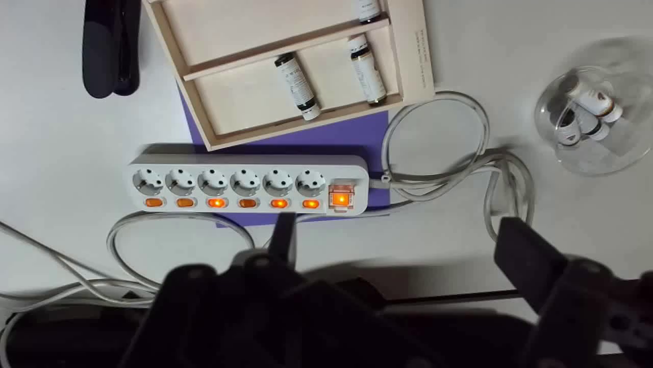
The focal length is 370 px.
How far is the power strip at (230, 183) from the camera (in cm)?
48.0
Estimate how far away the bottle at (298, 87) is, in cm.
42.2
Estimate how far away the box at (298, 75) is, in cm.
42.5
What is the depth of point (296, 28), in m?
0.430
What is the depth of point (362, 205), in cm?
49.5
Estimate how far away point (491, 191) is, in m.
0.521
